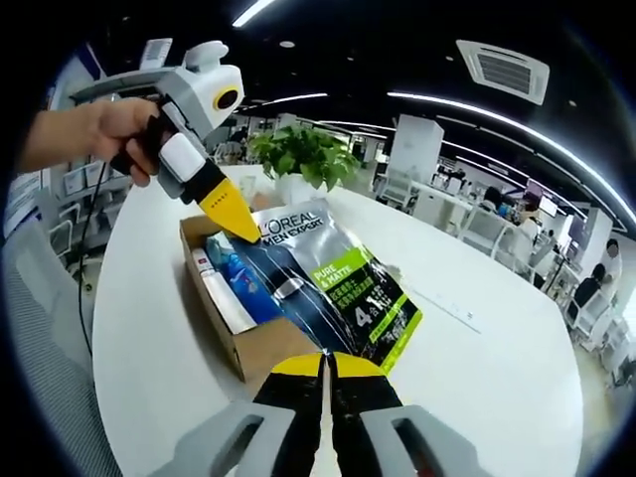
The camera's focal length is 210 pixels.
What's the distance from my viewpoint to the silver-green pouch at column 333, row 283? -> 14.9 centimeters
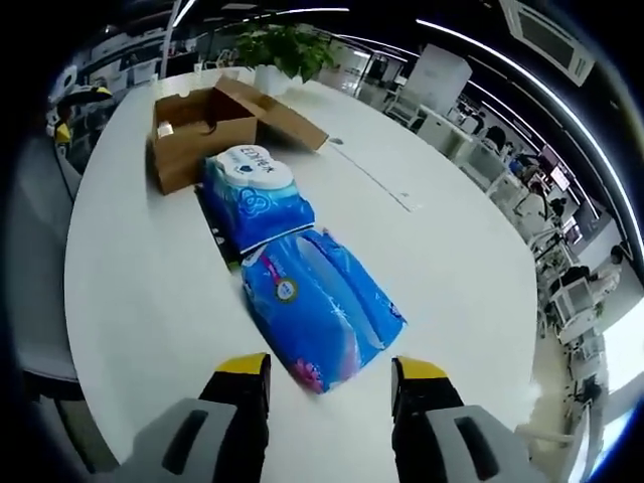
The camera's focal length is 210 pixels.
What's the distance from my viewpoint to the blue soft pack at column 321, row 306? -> 15.1 centimeters
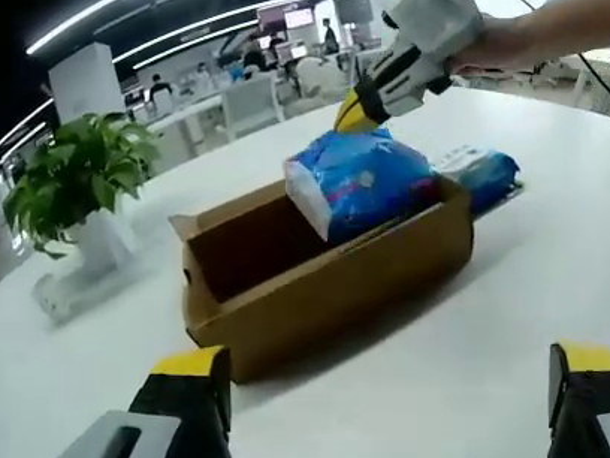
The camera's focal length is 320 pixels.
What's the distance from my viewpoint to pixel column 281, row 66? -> 281.9 centimeters
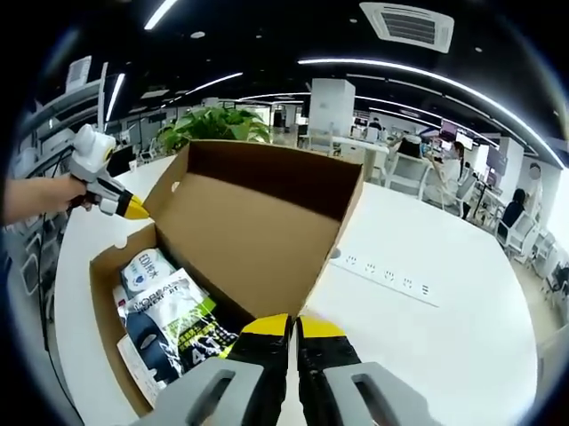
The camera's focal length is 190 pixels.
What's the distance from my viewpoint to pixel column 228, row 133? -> 47.0 centimeters
